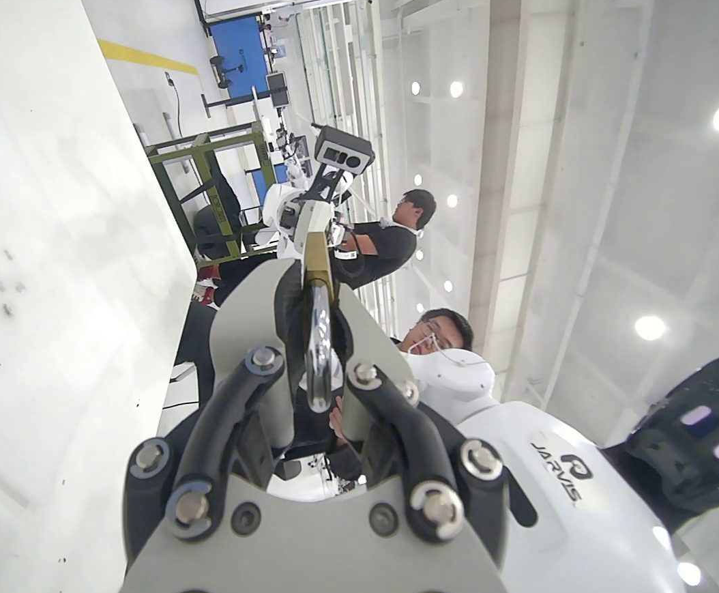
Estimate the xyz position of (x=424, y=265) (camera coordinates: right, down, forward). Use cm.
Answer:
(117.8, -57.3, 608.8)

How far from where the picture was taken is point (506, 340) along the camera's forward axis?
5.048 meters

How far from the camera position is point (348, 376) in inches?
3.61

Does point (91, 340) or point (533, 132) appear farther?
point (533, 132)

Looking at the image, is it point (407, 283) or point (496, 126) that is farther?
point (407, 283)

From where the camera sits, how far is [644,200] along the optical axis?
293.3 centimetres

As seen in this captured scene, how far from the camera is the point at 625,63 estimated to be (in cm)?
278.1

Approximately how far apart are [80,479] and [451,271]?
562.3 cm

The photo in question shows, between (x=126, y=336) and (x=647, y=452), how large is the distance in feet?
2.075

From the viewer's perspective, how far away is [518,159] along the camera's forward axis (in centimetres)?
377.5

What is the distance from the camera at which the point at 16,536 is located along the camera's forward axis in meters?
0.178

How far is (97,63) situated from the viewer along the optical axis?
0.409 meters

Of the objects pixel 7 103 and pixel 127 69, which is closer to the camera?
pixel 7 103

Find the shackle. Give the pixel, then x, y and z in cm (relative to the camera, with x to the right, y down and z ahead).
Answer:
(318, 334), at (-1.4, 1.3, 10.9)

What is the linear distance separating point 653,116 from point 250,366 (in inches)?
152.37

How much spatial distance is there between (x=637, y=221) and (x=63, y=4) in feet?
12.964

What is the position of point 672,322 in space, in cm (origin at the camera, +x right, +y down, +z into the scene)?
(269.6, 22.3, 291.8)

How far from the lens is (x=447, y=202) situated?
5.272 meters
